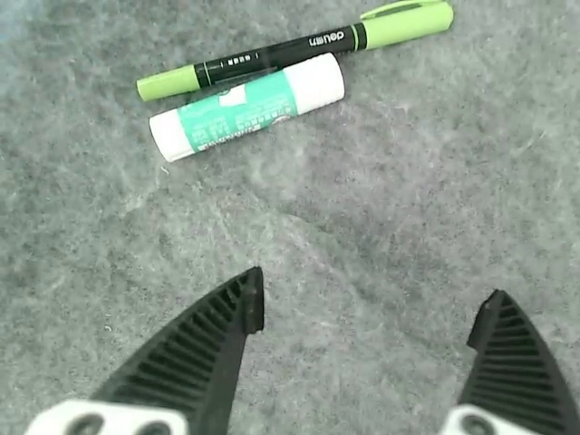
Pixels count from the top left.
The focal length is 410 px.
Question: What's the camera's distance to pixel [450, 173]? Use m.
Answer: 0.196 metres

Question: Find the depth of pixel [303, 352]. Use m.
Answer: 0.194 metres

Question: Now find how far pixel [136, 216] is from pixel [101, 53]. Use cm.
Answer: 7.4 centimetres

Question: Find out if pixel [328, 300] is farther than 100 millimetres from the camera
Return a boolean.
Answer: True

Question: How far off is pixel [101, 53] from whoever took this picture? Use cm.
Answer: 18.5 centimetres

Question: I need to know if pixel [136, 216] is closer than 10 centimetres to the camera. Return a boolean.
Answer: False

